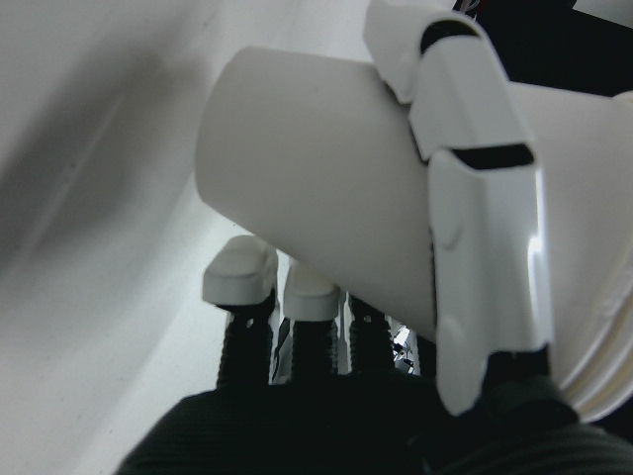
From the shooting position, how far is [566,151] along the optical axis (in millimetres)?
90

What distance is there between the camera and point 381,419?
0.088 metres

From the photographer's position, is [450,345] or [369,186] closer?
[450,345]

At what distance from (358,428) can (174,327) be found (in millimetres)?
178

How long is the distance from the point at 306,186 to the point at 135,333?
0.448ft

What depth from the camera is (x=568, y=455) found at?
0.199 feet

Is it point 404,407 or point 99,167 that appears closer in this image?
point 404,407

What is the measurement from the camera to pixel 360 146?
0.100m

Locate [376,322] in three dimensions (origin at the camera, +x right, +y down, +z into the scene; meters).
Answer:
(0.020, 0.028, 0.158)

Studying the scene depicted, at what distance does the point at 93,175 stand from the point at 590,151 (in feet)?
0.408

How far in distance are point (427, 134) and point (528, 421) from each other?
4.9cm

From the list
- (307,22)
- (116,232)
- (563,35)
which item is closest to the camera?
(116,232)

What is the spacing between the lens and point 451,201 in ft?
0.245

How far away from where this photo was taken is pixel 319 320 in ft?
0.456

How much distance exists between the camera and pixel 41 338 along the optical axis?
14.4 cm

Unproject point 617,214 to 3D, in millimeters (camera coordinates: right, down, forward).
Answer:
(56, -5, 86)

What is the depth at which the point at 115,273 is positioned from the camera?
165mm

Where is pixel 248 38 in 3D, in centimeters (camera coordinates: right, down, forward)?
(-2.6, -7.6, 17.1)

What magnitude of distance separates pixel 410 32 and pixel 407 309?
59 millimetres

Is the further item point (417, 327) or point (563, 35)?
point (563, 35)

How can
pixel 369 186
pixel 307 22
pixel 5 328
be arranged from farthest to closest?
1. pixel 307 22
2. pixel 5 328
3. pixel 369 186

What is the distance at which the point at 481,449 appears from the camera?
0.067 m

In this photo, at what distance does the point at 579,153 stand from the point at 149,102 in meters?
0.115
